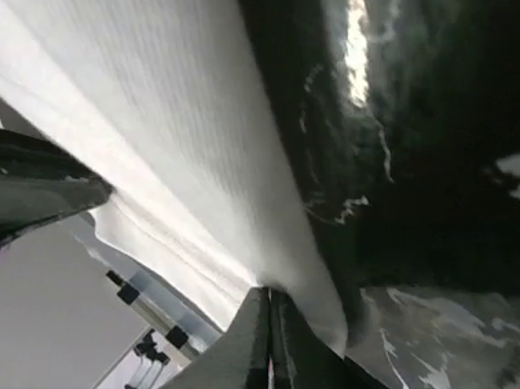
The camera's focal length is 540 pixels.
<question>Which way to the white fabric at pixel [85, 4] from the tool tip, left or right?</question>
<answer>left</answer>
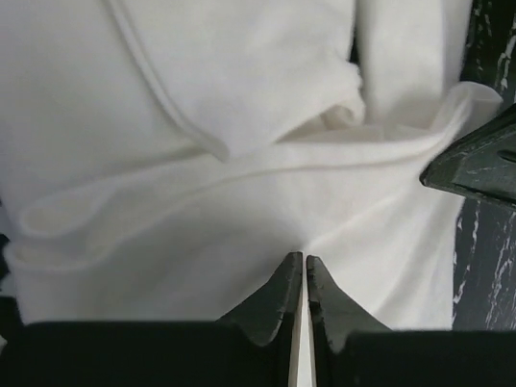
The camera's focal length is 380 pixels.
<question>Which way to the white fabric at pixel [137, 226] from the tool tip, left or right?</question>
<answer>left</answer>
